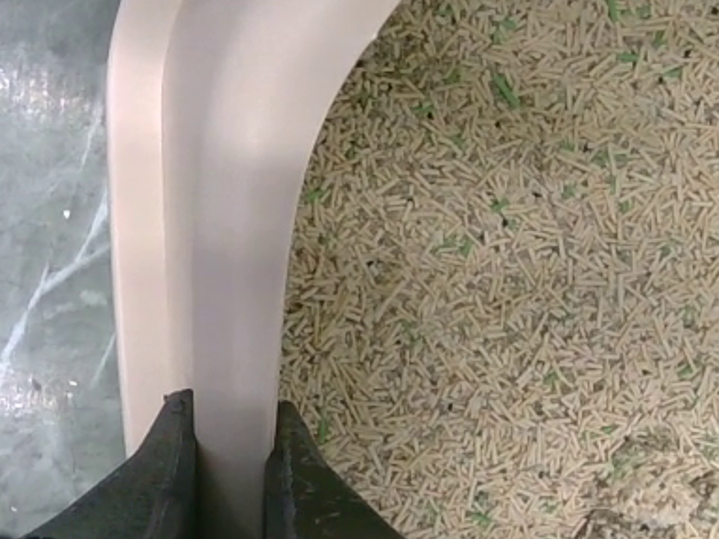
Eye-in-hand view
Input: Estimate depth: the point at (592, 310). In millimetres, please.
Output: 267 millimetres from the camera.
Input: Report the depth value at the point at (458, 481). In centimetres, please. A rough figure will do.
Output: Roughly 26 centimetres.
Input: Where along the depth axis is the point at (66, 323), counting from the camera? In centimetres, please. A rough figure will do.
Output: Around 24 centimetres.
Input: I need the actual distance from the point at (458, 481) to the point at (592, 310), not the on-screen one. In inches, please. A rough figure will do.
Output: Straight line: 3 inches.
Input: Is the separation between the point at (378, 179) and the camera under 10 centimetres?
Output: No.
